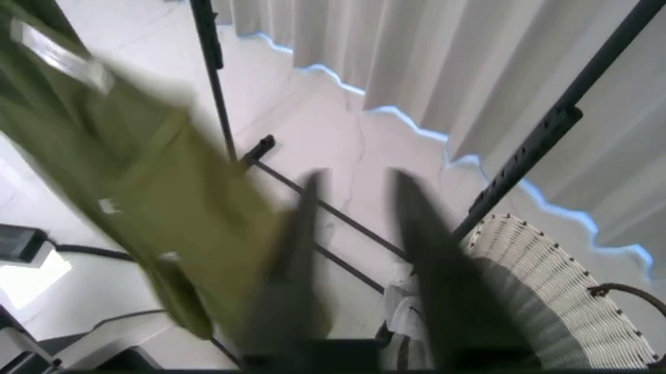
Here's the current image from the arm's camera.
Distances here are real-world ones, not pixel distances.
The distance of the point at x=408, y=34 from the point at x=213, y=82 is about 72.2 centimeters.
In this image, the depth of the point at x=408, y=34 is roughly 120.6 centimeters.
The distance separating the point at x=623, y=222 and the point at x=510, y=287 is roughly 64.1 centimeters.
